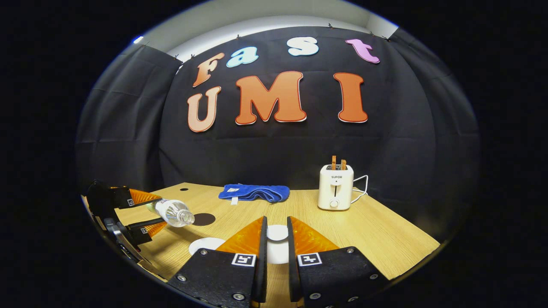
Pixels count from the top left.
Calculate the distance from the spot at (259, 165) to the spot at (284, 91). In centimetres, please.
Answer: 44.1 cm
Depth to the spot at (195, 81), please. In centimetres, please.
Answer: 77.1 cm
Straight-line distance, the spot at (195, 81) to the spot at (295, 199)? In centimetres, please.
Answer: 115.2 cm
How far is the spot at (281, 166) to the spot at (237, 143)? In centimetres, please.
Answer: 26.3 cm
